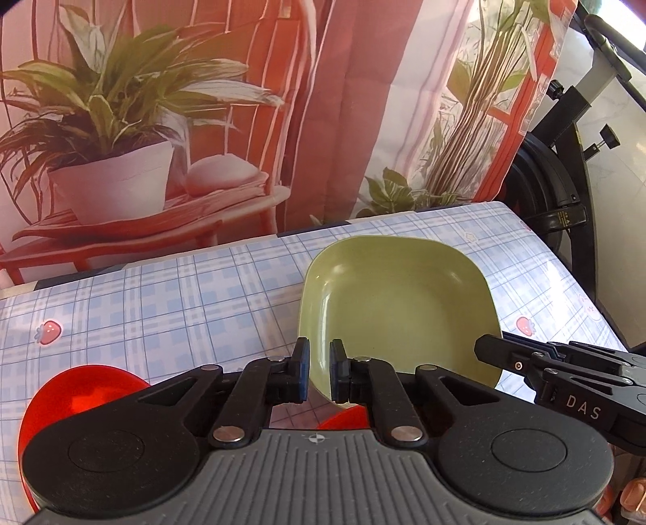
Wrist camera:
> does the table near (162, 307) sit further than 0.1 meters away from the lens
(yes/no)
yes
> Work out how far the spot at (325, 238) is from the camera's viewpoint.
0.280 meters
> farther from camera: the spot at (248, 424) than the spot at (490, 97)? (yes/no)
no
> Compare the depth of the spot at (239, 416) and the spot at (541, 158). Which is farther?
the spot at (541, 158)
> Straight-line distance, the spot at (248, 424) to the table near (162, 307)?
0.171 meters
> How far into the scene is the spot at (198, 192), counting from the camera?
0.304 meters
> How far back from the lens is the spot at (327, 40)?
0.224 meters
